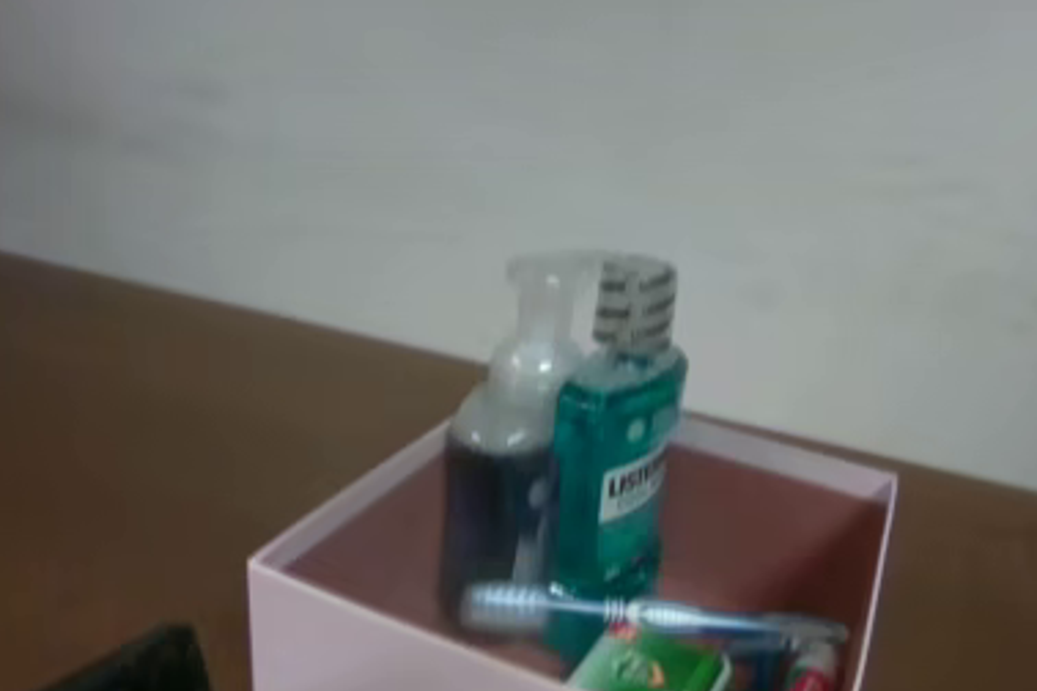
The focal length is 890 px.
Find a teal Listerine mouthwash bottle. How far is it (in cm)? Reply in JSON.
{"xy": [621, 398], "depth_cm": 35.4}
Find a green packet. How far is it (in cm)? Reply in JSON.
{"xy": [662, 675], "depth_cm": 35.5}
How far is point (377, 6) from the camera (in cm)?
63.1
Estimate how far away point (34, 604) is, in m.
0.39
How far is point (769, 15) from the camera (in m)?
0.57
